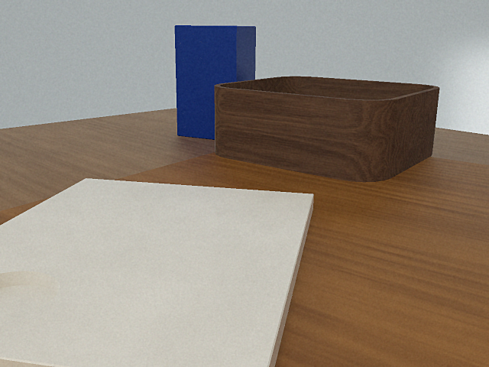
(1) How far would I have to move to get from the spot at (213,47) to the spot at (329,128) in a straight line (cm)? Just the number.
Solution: 18.4
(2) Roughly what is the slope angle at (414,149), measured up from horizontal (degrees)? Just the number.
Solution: 90
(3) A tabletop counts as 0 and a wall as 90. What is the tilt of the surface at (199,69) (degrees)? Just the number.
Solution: 90
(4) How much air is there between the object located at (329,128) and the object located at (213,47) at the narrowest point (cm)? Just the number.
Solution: 1.1
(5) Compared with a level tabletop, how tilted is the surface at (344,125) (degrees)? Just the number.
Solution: 90
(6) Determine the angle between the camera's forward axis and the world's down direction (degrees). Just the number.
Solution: 74
